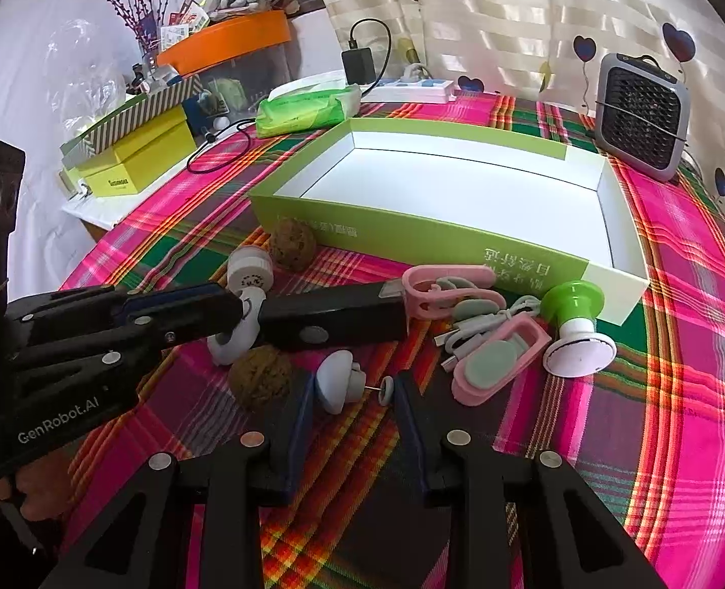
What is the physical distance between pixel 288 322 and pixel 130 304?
2.98 inches

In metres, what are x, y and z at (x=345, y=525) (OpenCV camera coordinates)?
(-0.006, 0.087, 0.094)

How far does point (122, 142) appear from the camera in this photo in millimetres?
318

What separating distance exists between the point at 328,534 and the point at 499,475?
73 mm

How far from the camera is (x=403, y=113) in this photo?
366 mm

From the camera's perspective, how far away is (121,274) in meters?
0.232

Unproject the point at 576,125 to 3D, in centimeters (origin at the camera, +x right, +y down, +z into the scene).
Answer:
(31.0, -24.4, 31.8)

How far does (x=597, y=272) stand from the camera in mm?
113

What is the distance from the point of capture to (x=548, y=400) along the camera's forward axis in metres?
0.112

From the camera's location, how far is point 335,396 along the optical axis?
0.110 metres

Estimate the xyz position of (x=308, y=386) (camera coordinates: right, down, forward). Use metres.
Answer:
(-0.019, 0.033, 0.107)

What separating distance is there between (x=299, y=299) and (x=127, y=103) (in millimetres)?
506

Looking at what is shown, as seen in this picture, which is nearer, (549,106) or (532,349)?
(532,349)

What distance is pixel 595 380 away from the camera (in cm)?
11.1

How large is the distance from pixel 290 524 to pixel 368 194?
0.217 meters

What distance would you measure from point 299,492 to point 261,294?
0.097m

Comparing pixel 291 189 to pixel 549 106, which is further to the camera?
pixel 549 106

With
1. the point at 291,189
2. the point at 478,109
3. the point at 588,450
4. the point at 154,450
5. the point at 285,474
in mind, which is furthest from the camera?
the point at 478,109

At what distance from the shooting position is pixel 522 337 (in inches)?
4.49

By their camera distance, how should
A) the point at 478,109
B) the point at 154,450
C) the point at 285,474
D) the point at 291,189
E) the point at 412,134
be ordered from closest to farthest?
1. the point at 285,474
2. the point at 154,450
3. the point at 291,189
4. the point at 412,134
5. the point at 478,109

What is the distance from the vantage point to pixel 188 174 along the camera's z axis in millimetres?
362

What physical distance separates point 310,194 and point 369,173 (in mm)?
55

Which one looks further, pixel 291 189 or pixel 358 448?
pixel 291 189
